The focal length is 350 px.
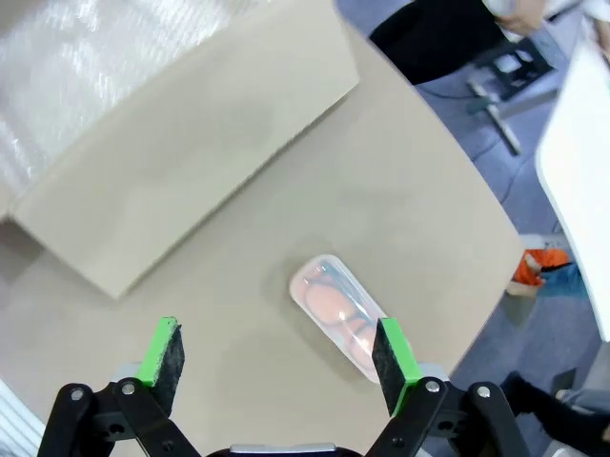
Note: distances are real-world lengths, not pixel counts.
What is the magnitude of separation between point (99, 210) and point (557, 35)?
3109mm

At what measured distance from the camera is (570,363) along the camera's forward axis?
5.985 feet

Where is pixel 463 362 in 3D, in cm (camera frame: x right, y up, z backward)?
(75.7, -60.8, -145.7)

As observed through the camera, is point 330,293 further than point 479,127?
No

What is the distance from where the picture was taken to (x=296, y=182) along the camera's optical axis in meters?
0.349

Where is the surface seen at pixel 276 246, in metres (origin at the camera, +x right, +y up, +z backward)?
(-0.028, -0.011, -0.341)

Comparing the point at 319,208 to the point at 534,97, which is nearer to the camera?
the point at 319,208

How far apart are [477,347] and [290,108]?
5.243 ft

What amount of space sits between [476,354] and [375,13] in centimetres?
181.0

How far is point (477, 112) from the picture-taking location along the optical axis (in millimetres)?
1566

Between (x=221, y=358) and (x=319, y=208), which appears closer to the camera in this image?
(x=221, y=358)

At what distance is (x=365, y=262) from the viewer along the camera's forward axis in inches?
14.61

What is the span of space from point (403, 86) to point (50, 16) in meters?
0.440

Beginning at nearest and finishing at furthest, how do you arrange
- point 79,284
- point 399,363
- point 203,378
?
point 399,363
point 79,284
point 203,378

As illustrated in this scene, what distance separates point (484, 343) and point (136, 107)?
69.14 inches

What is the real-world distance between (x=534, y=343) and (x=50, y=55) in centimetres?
229.1

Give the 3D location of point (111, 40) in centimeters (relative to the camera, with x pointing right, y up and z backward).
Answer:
(-20.5, 20.6, -28.1)

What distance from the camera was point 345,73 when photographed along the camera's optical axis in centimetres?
34.0

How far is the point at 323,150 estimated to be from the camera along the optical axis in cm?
35.8

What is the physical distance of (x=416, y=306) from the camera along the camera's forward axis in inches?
15.40

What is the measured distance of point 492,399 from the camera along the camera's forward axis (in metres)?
0.083

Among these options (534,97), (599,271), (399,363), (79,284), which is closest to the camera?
(399,363)

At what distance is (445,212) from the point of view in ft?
1.335
